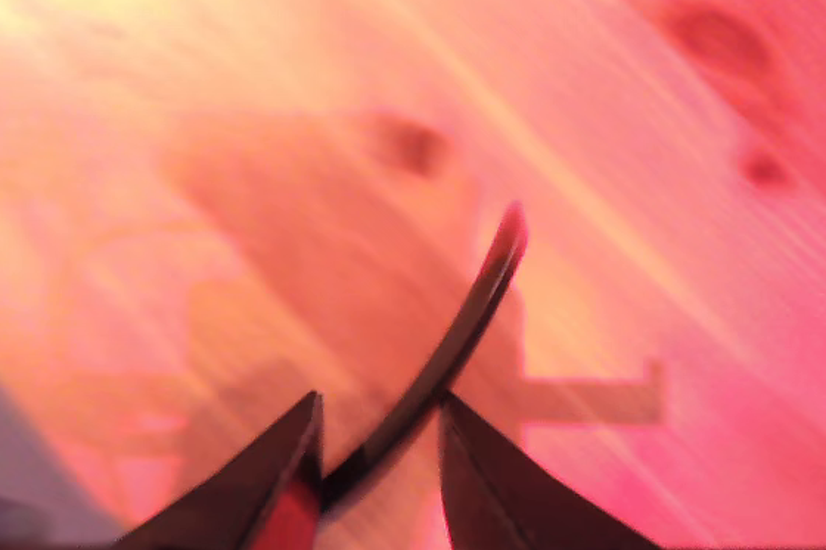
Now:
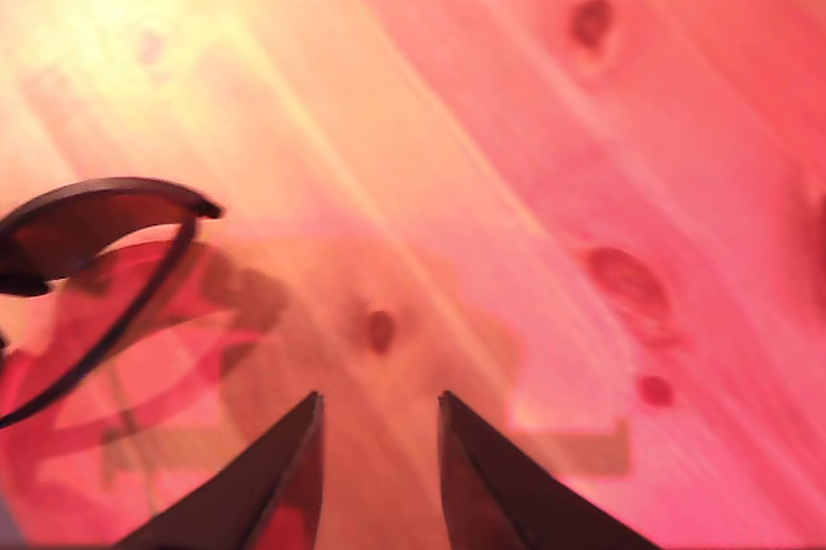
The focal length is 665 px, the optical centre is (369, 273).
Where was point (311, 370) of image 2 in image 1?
[345, 205]
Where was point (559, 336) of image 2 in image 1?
[639, 121]
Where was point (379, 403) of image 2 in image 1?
[431, 232]
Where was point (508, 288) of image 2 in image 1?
[570, 71]
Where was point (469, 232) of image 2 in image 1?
[515, 7]
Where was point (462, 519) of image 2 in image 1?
on the gripper
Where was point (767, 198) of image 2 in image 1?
out of view
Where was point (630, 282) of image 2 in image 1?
[721, 41]
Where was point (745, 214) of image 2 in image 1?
out of view
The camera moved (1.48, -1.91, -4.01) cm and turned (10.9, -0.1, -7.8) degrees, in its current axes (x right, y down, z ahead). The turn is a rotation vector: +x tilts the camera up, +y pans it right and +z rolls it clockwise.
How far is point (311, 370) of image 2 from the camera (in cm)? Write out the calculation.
In image 1: (345, 205)
Lens distortion: small
Without the rotation = (345, 205) rotated by (-10.9, 0.1, 7.8) degrees = (347, 329)
Parallax in y = 329 - 370 = -41 px
Pixels from centre = 329 - 273 = 56 px
Depth = (focal length * move down - pixels from centre * move ahead) / parallax = (665 * (-1.91) - 56 * (-4.01)) / (-41) = (-1270.15 - (-224.56)) / (-41) = -1045.59 / (-41) = 25.5 cm
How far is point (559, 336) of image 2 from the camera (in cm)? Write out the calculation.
In image 1: (639, 121)
Lens distortion: small
Without the rotation = (639, 121) rotated by (-10.9, 0.1, 7.8) degrees = (644, 287)
Parallax in x = 644 - 559 = 85 px
Pixels from centre = 644 - 369 = 275 px
Depth = (focal length * move right - pixels from centre * move ahead) / parallax = (665 * 1.48 - 275 * (-4.01)) / 85 = (984.2 - (-1102.75)) / 85 = 2086.95 / 85 = 24.6 cm
